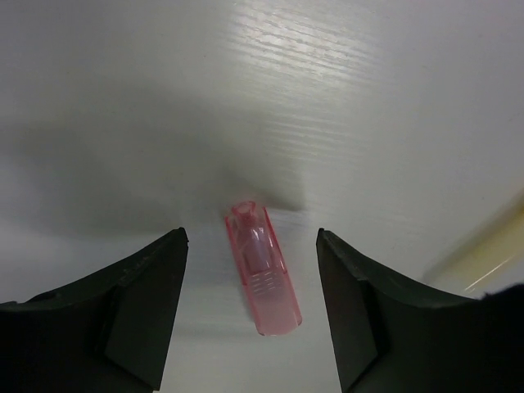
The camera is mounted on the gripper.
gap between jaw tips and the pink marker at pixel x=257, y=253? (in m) 0.017 m
